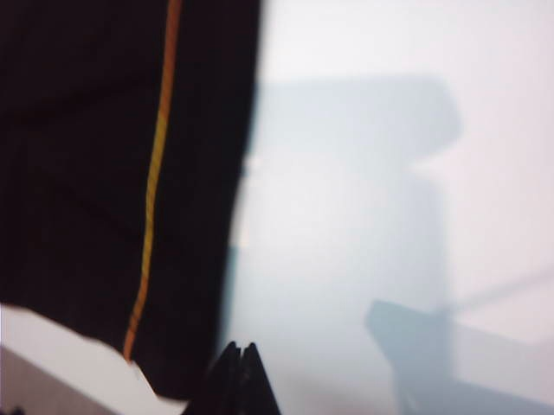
Question: I want to know how far the spot at column 495, row 338 is from the camera.
Answer: 0.121 m.

Question: closer to camera: the spot at column 165, row 238 or the spot at column 319, row 185?
Answer: The spot at column 319, row 185.

Question: Note to self: check how much farther the spot at column 16, row 84 is from the camera than the spot at column 165, row 325.
Answer: 0.044 m.

